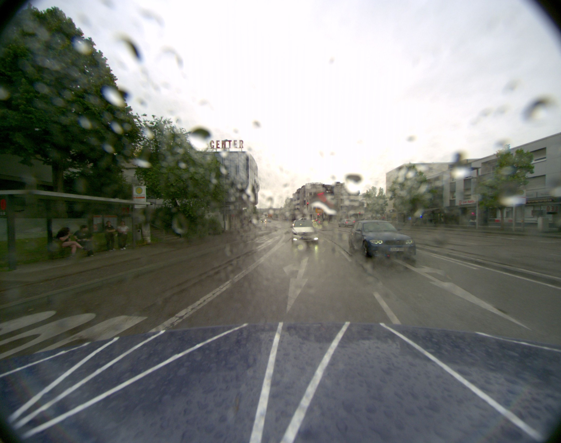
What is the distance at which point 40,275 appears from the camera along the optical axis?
6.16 metres

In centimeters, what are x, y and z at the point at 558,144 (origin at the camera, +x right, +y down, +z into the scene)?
(2637, -752, 1876)

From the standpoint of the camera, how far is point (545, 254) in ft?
26.7

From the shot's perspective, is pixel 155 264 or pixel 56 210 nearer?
pixel 155 264

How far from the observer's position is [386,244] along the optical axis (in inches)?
297

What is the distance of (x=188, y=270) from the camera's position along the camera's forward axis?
22.9ft

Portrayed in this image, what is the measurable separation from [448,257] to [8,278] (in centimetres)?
1478

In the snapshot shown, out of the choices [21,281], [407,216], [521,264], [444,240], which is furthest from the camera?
[407,216]

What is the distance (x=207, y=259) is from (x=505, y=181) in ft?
87.2

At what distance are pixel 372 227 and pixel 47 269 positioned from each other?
12628 mm

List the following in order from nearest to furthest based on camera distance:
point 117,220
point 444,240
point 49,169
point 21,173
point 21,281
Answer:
point 21,281, point 117,220, point 444,240, point 21,173, point 49,169

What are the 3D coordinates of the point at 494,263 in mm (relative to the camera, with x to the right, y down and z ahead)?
(7236, 1367, 6707)

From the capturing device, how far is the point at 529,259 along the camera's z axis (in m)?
7.42

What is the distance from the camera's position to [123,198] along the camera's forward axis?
1827 centimetres

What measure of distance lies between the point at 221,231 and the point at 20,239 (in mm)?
15985

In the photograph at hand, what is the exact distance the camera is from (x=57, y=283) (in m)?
5.42

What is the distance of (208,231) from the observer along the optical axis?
21.9 m

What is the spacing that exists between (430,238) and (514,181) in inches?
469

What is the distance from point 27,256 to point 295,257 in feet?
33.9

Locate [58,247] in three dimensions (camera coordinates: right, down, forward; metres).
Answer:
(-8.72, 0.93, 7.70)

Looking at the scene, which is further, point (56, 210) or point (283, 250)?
point (56, 210)

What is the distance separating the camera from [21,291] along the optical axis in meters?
4.85

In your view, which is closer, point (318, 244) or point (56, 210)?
point (318, 244)
